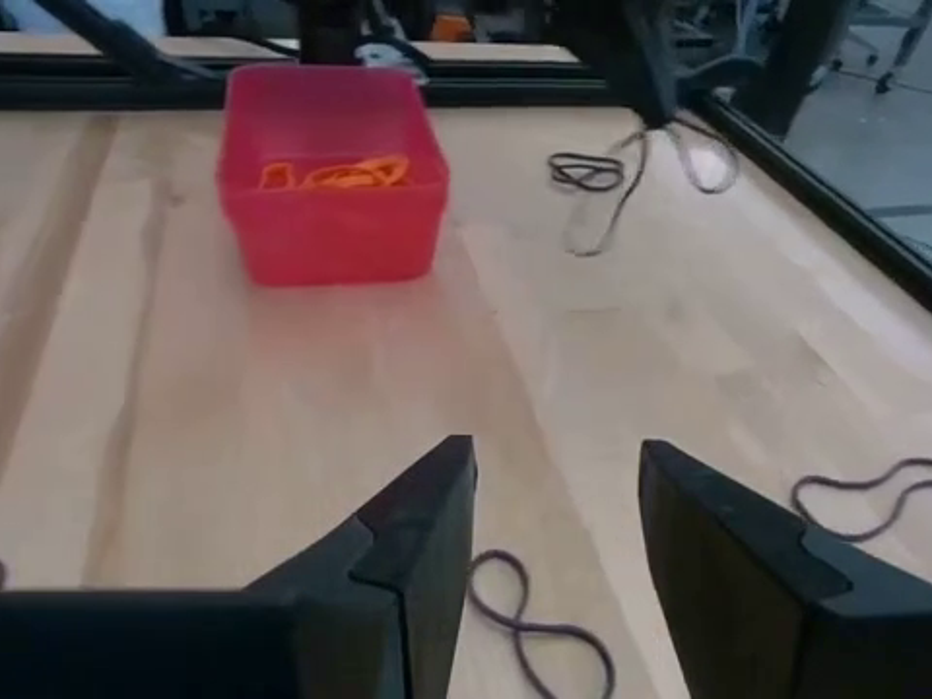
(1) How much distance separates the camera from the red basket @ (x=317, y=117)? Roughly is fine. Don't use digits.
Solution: Forty-seven centimetres
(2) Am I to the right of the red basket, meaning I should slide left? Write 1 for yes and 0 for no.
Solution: 1
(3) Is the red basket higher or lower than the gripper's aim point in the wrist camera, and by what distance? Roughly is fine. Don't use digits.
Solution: Up six centimetres
